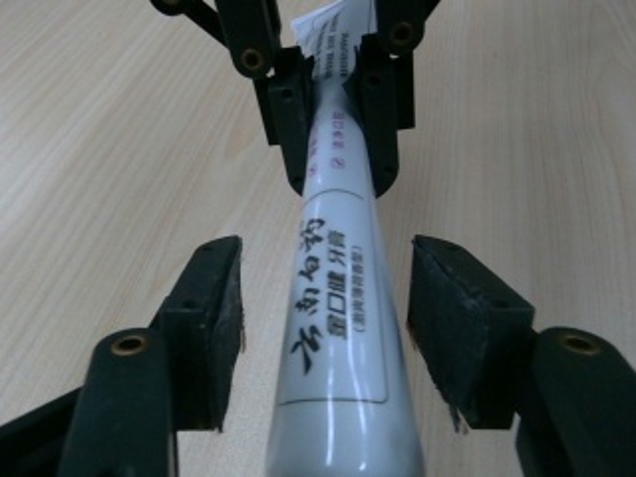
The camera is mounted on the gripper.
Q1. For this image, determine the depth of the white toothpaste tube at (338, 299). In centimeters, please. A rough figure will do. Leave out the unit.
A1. 9

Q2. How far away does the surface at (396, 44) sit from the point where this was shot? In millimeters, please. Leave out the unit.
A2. 93

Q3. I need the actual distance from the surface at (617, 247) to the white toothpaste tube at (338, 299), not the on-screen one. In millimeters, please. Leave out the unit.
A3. 145

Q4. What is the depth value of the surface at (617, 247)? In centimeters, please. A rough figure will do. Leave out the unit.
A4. 18

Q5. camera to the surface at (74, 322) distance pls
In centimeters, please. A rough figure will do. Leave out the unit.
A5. 18

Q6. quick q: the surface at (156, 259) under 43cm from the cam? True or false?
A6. True

